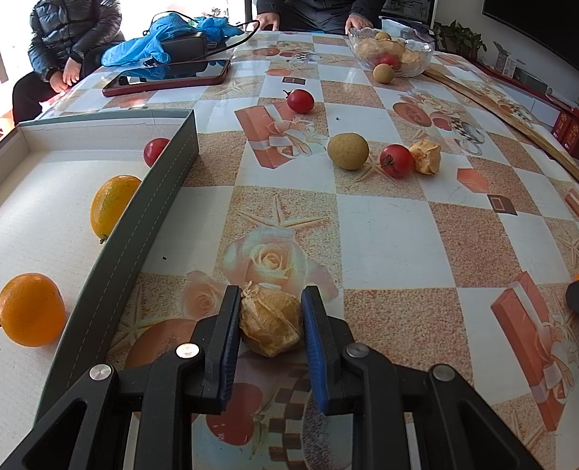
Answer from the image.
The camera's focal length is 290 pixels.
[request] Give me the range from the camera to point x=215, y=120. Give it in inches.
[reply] 9.1
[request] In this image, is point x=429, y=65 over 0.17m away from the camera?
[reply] Yep
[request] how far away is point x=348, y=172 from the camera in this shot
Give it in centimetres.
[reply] 19.1
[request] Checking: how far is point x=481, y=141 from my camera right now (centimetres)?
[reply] 24.1
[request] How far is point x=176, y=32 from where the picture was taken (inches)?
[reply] 12.6
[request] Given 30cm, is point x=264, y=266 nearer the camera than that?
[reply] Yep
